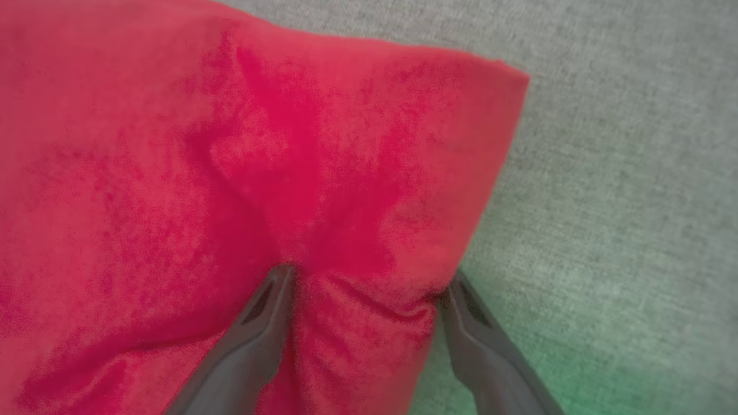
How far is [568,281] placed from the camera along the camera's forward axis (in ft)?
0.29

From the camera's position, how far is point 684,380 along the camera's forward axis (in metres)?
0.08

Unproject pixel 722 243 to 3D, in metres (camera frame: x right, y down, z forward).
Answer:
(0.084, 0.009, 0.086)

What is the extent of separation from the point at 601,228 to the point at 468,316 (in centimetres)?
4.0

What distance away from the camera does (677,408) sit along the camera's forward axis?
80mm

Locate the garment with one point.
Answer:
(147, 169)

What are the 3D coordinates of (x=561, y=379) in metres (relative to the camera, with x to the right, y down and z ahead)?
(0.045, 0.040, 0.085)

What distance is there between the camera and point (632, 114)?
9.5 cm

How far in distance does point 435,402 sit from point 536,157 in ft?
0.22

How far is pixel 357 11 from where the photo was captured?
11.4 cm

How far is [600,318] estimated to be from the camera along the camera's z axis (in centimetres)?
8.6

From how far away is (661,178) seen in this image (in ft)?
0.30

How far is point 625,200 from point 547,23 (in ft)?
0.18

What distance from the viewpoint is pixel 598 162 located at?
9.4 cm

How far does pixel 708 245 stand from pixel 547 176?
40 millimetres
